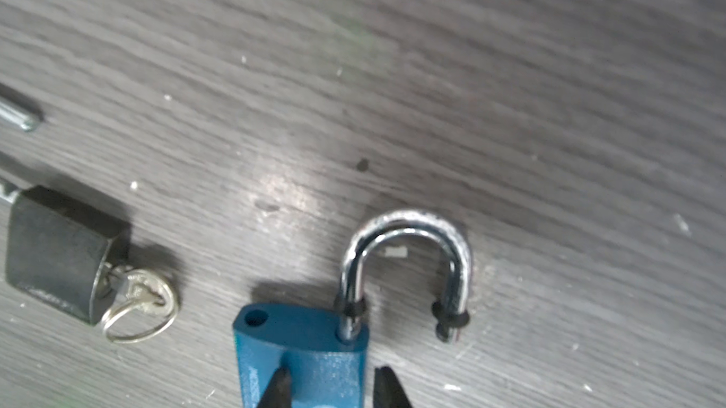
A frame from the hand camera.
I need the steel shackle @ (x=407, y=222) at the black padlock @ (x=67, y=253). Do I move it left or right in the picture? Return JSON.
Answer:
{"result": "left"}
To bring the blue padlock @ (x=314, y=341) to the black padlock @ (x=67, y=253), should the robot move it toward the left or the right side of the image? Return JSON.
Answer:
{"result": "left"}
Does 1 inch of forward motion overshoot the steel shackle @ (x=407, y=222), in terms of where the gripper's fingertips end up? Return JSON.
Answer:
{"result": true}
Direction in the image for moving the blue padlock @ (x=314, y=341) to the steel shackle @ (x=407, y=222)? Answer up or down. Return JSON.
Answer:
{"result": "up"}
